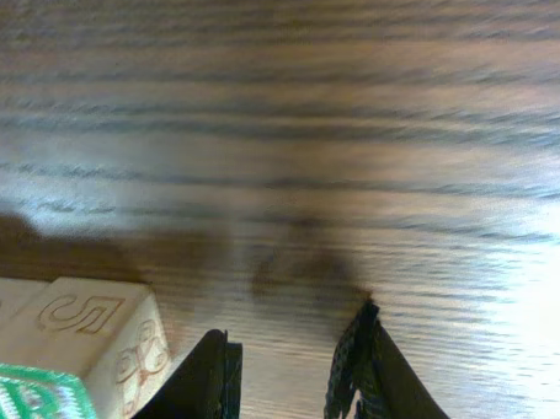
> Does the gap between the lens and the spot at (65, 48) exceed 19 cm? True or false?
False.
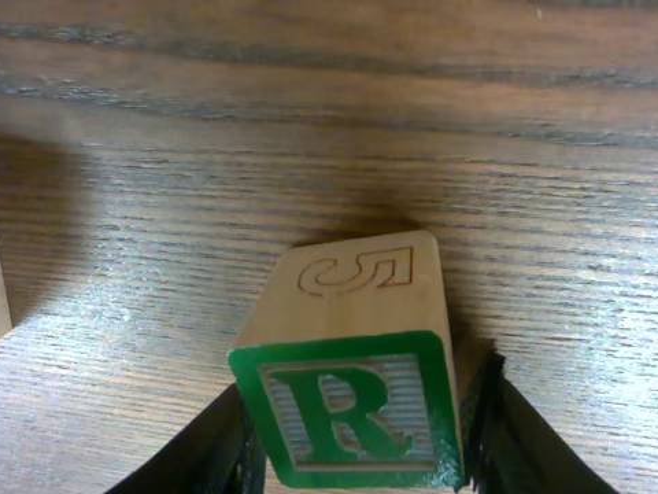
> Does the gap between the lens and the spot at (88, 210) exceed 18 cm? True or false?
False.
